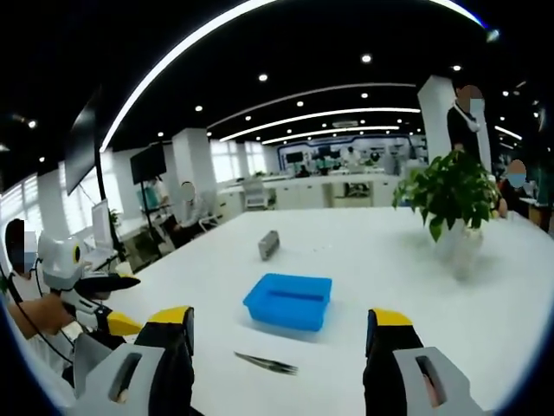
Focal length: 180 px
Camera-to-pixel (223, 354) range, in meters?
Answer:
0.271
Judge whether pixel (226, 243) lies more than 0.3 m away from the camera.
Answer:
Yep.
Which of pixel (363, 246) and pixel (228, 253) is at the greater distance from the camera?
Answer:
pixel (228, 253)
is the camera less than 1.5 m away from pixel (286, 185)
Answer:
Nope.
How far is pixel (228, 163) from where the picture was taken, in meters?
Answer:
5.229
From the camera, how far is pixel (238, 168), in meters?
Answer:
5.421
